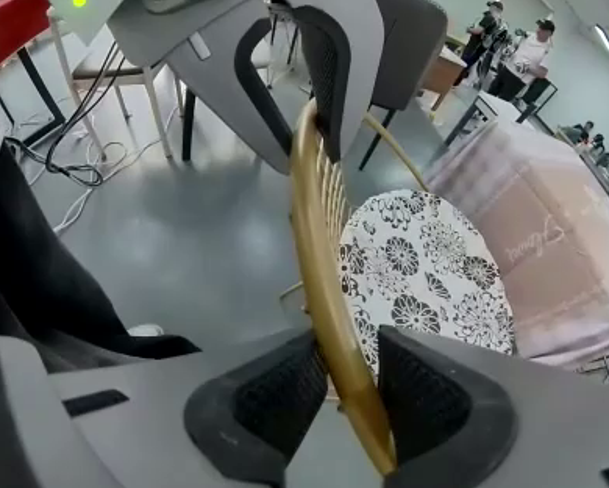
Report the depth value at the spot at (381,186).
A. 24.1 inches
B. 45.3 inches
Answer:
B
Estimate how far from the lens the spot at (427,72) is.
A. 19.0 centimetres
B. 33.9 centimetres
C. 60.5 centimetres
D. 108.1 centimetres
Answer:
C
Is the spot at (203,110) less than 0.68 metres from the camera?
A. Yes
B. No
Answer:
B
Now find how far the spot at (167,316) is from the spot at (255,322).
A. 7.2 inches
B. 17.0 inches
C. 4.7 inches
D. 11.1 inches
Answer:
D
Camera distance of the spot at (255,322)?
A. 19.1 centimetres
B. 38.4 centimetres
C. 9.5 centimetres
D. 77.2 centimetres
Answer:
D
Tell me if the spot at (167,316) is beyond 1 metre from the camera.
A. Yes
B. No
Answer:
B
